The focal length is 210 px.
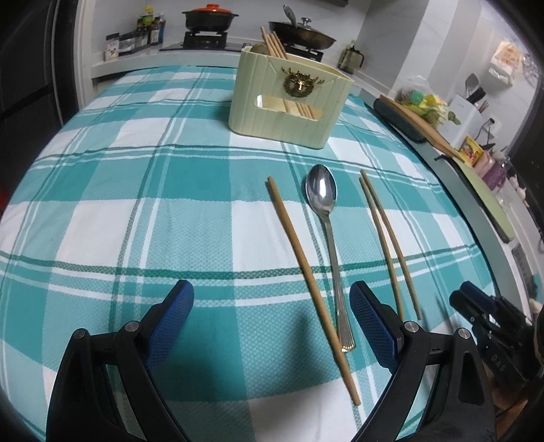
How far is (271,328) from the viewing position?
0.141 metres

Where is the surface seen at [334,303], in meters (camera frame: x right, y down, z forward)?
(0.055, 0.067, 0.166)

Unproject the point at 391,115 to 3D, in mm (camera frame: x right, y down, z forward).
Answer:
(389, -352, 527)

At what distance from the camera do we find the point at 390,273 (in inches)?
7.73

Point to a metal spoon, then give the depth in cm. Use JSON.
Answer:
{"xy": [328, 231], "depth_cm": 20.9}

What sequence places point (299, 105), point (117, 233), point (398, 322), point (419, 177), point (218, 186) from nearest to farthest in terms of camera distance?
1. point (398, 322)
2. point (117, 233)
3. point (218, 186)
4. point (299, 105)
5. point (419, 177)

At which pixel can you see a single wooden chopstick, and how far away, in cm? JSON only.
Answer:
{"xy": [308, 269], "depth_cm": 17.4}

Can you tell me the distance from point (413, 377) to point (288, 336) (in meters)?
0.109

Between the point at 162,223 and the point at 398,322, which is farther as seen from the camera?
the point at 162,223

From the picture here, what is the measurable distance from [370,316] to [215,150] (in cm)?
24.7

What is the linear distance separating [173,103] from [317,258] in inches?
14.64

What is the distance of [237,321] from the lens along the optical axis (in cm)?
13.9

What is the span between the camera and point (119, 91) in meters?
0.342

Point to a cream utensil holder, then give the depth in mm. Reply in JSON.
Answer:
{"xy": [289, 102], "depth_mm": 259}

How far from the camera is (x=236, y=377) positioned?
0.370 feet

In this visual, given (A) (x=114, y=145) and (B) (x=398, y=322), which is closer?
(B) (x=398, y=322)

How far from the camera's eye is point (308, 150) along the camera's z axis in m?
0.308

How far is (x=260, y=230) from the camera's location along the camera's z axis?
7.60 inches

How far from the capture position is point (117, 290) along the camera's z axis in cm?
12.5

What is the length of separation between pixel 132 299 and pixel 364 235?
236 mm
